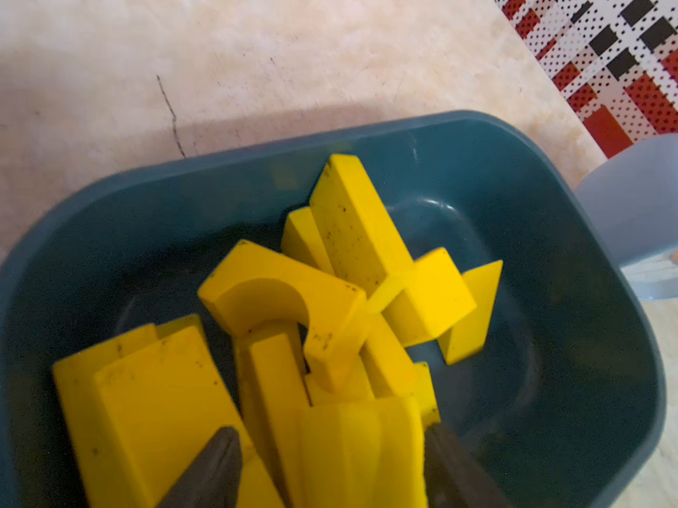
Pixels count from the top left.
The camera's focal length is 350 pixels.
To line the gripper up with the yellow brick at [258, 287], it needs to move 1.1 in to the left.
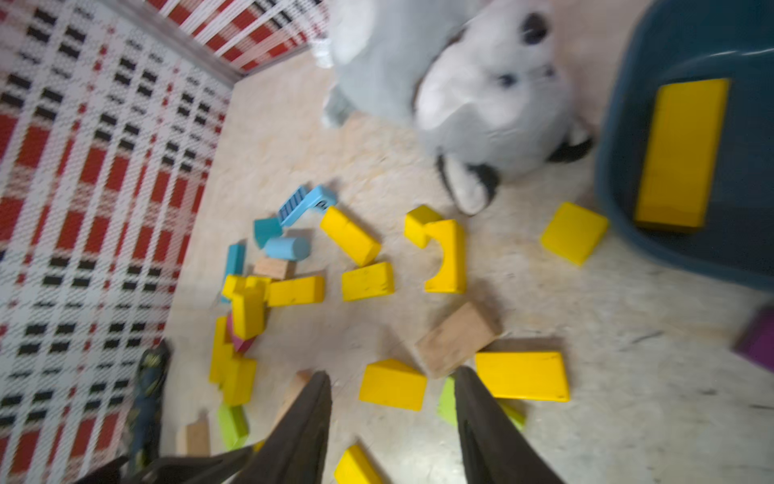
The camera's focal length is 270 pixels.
To line the gripper up with the yellow block at [686, 126], it needs to move 7.3 in to the right.
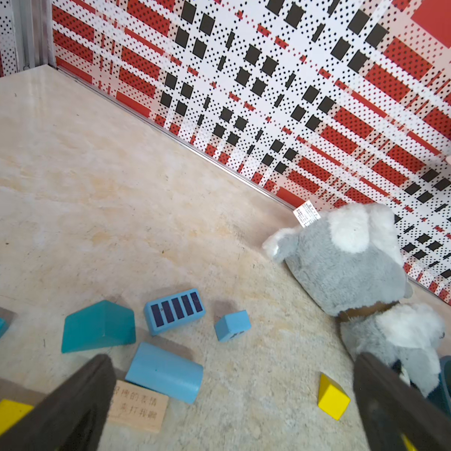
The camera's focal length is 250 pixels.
To line the gripper up with the teal block at [101, 326], it needs to move 4.2 in to the left.
